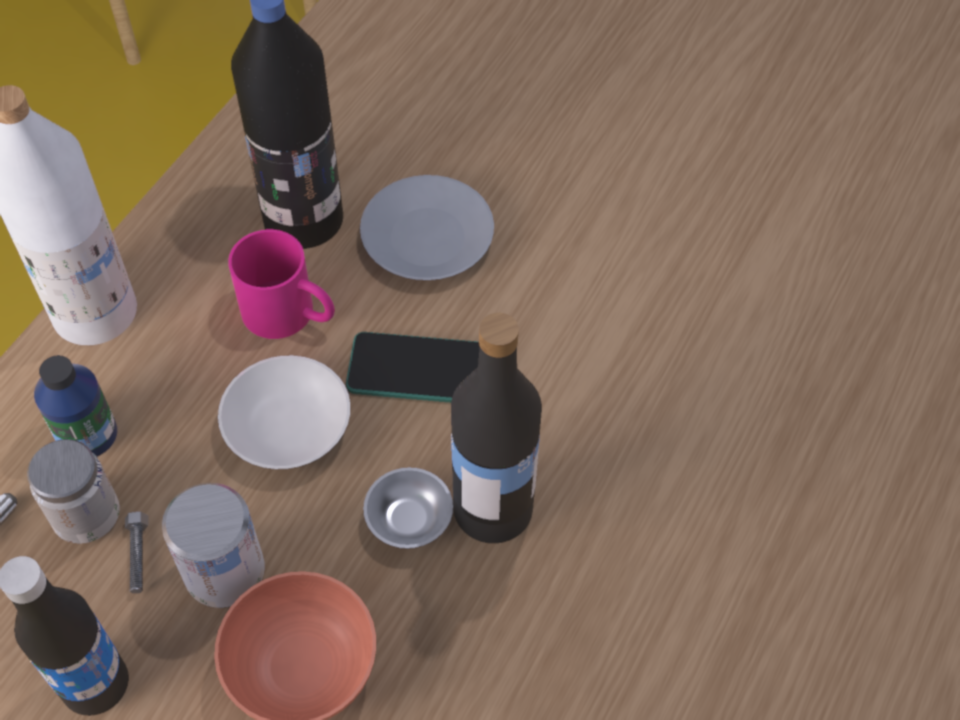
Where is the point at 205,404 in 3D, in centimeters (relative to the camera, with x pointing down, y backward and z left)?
(4.4, -131.6, 27.4)

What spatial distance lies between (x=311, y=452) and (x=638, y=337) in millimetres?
356

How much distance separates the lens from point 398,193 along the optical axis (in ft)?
4.739

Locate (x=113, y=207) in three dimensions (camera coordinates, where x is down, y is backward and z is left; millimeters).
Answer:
(-293, -2542, 705)

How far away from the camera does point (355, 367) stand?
4.367 ft

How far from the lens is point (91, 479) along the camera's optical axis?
3.831 ft

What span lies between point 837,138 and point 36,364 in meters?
0.915

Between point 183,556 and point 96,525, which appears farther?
point 96,525

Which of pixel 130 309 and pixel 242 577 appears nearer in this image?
pixel 242 577

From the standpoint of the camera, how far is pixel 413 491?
1.257 meters

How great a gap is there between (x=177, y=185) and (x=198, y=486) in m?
0.456

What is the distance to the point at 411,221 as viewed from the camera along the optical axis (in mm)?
1439

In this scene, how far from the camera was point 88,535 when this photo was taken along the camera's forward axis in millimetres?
1217

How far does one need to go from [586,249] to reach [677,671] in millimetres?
474

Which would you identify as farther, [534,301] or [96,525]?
[534,301]

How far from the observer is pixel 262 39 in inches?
47.36

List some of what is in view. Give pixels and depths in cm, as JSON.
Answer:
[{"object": "bottle", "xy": [288, 125], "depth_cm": 126.3}, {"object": "jar", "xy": [73, 491], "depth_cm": 115.7}]

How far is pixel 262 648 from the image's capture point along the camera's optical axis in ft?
3.846
